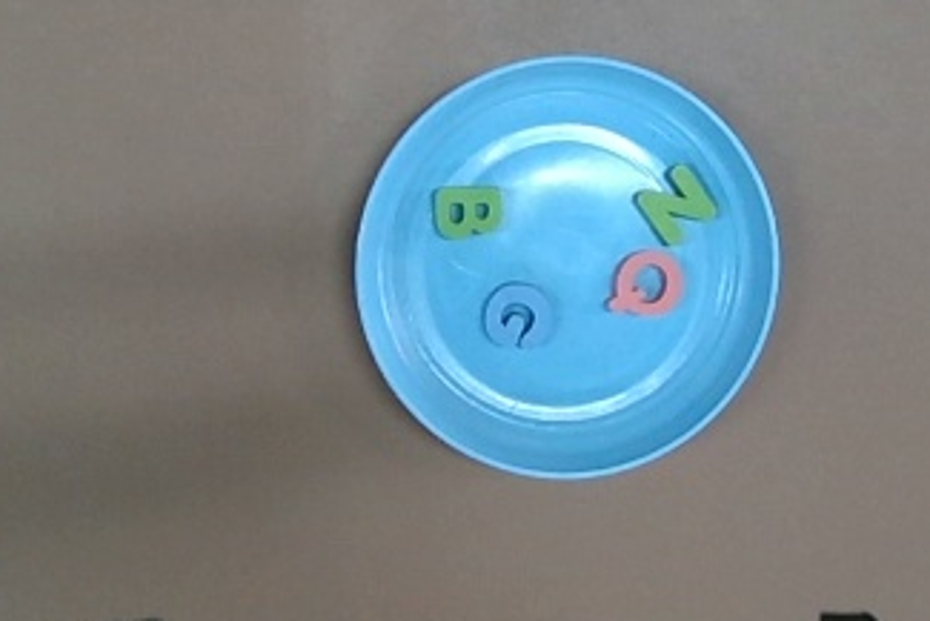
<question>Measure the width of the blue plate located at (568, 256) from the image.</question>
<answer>19.8 cm</answer>
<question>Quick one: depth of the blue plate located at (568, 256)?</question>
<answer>53.5 cm</answer>
